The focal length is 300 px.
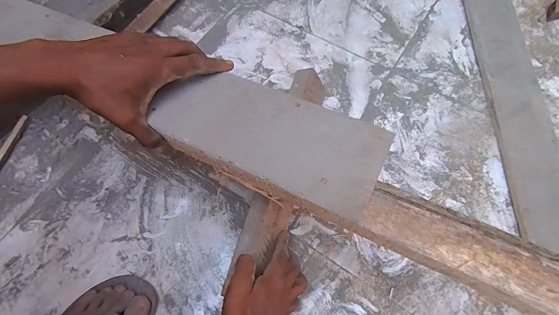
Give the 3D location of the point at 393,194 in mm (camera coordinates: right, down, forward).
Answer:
(109, 36, 288)

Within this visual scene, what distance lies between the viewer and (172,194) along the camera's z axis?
0.537 meters

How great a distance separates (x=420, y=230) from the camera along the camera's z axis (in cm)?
27.2

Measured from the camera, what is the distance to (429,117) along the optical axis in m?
0.583

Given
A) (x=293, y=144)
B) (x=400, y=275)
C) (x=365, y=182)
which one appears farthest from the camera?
(x=400, y=275)

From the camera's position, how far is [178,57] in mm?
327

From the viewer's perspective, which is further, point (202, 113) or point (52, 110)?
point (52, 110)

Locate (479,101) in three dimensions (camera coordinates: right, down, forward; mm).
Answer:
(392, -110, 589)

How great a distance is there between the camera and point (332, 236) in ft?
1.636

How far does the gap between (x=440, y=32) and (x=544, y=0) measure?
26.9cm

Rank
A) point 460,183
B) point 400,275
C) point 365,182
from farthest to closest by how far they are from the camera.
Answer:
1. point 460,183
2. point 400,275
3. point 365,182

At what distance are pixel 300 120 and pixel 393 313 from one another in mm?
336

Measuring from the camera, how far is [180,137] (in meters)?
0.324

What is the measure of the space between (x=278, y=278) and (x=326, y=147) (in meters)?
0.184

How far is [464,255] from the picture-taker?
0.848 ft

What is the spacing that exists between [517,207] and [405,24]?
1.419ft

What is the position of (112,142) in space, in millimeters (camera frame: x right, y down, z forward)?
(-326, -28, 586)

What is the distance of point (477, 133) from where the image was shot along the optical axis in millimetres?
564

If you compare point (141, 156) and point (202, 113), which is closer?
point (202, 113)

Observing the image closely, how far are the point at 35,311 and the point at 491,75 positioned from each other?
0.904 metres

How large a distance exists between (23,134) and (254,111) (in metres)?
0.545

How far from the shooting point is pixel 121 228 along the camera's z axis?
0.516 metres

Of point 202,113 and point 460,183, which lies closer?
point 202,113
